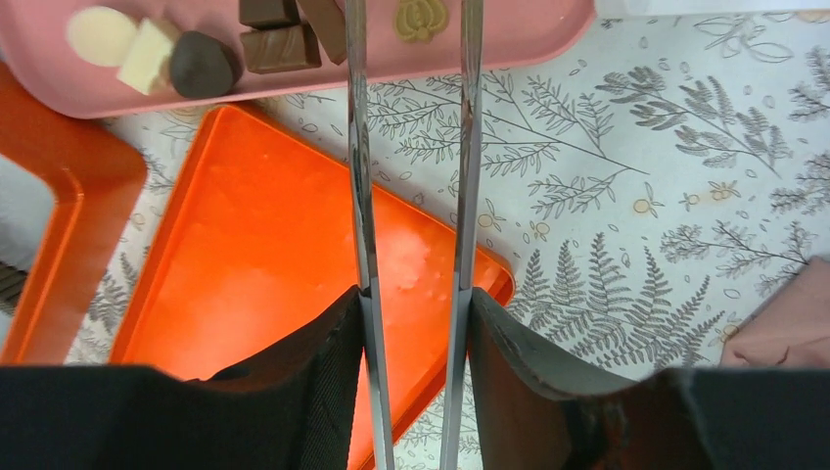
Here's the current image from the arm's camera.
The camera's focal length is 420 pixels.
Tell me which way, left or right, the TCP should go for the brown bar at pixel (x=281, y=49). left
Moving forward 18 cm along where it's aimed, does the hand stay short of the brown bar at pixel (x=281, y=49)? no
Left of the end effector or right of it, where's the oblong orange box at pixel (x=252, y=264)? left
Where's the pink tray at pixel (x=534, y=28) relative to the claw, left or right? right
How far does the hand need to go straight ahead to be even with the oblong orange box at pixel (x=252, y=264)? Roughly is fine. roughly 8 cm
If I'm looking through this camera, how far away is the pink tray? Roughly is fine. roughly 21 cm
